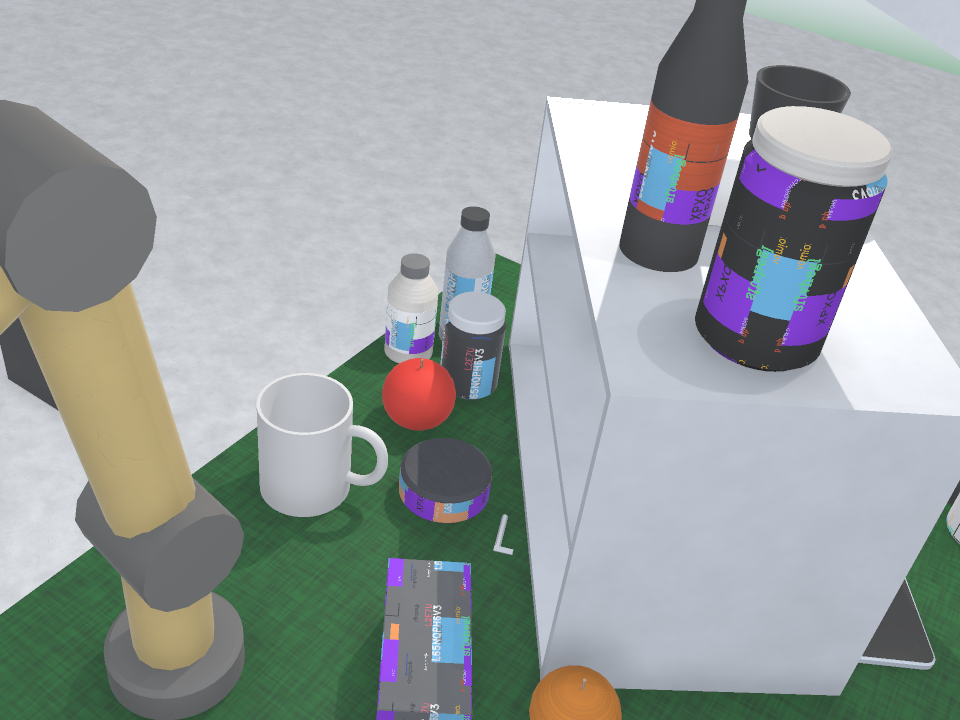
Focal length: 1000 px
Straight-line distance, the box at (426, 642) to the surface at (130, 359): 310mm.
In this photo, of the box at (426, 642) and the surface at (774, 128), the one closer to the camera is the surface at (774, 128).
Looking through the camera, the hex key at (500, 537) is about 899mm away.
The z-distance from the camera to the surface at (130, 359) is 545mm.
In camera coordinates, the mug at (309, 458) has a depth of 857mm.
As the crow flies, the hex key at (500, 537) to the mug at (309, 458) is 186mm.
